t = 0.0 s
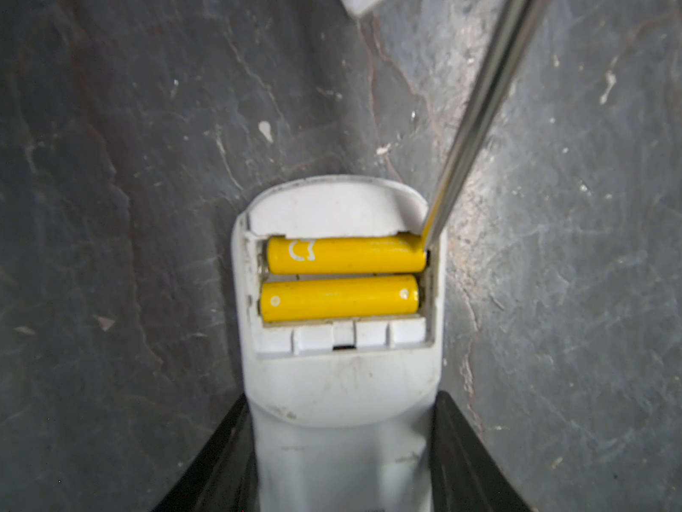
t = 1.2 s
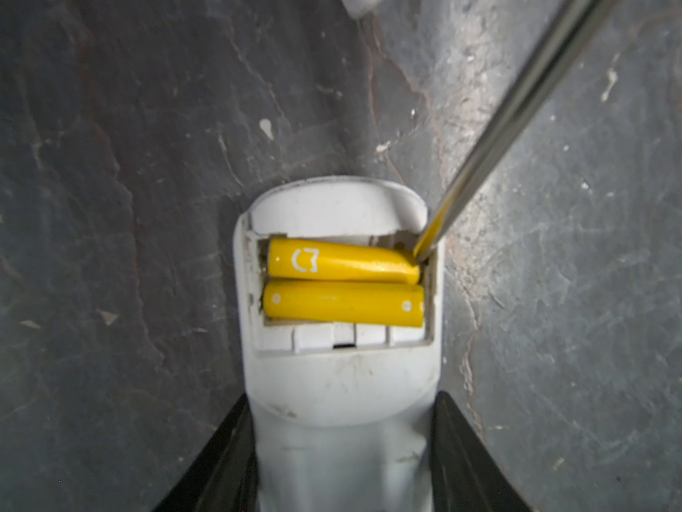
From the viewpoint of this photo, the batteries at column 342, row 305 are 2.9 in away.
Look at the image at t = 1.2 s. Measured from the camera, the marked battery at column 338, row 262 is 2.9 in away.
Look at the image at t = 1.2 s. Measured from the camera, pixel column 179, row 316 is 3.7 in away.
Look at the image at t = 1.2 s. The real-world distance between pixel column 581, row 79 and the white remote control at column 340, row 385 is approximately 4.3 in.
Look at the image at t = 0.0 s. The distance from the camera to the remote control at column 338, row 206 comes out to 2.9 in.
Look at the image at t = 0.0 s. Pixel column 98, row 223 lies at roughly 3.4 in from the camera.
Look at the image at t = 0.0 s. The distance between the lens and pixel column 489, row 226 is 3.6 in.
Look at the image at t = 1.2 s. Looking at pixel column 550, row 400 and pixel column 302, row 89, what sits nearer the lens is pixel column 302, row 89.
